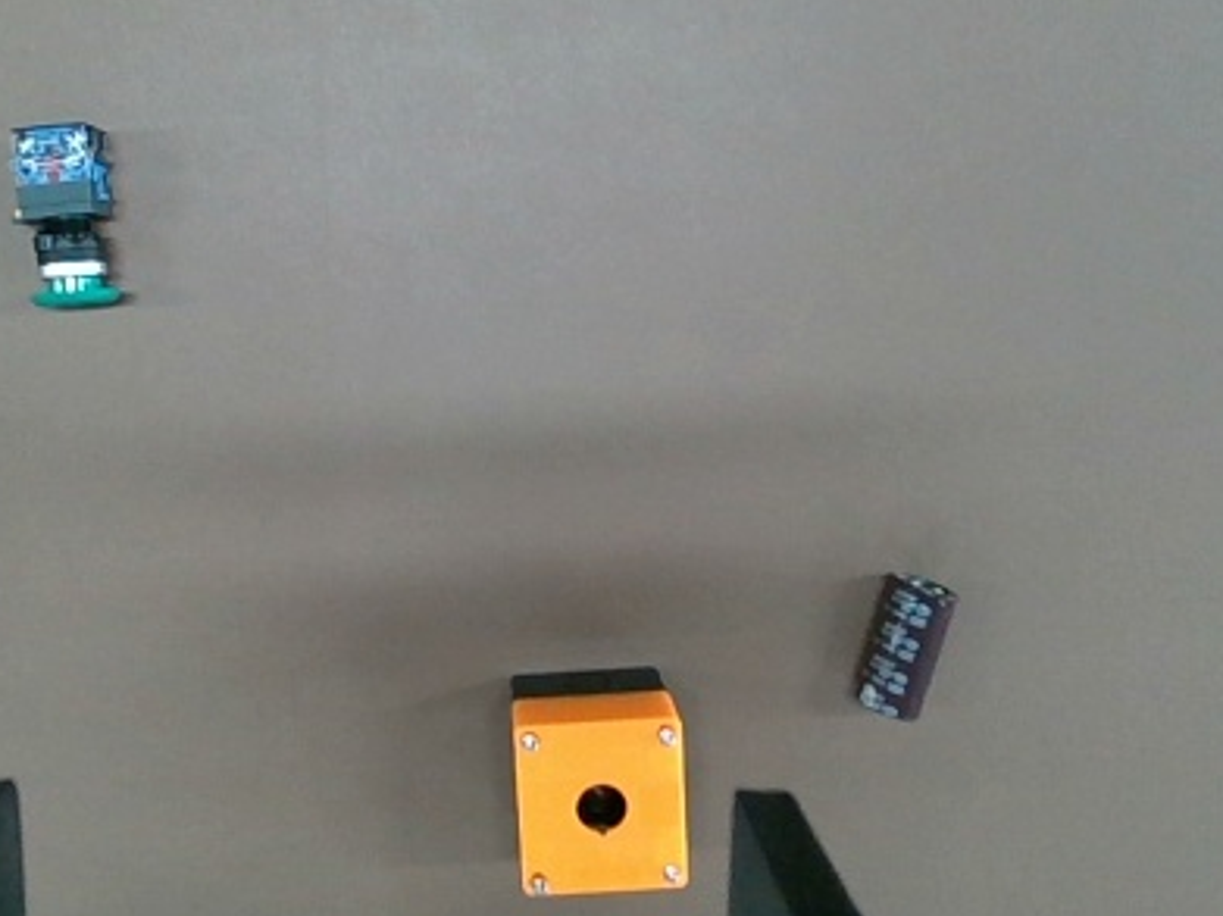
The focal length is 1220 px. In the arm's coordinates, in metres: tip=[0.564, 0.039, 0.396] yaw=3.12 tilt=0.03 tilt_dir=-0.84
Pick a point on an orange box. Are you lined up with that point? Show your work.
Orange box: at (595, 736)
Going straight down, the gripper lands at: (456, 428)
Error right in the image ≈ 0.060 m
Error up in the image ≈ -0.127 m
Image right, in the arm's axes = (cos(yaw), sin(yaw)) = (cos(3.12), sin(3.12)) = (-1.000, 0.022)
Image up, in the arm's axes = (-sin(yaw), cos(yaw)) = (-0.022, -1.000)
Move = error right × image right + error up × image up = 0.060 × (-1.000, 0.022) + (-0.127) × (-0.022, -1.000) = (-0.057, 0.128) m
Target = tip + move = (0.564, 0.039) + (-0.057, 0.128) = (0.507, 0.167) m
Length of the move = √((-0.057)² + 0.128²) = 0.140 m
Lined up (within 0.02 m)? 0.140 ≥ 0.02, so no
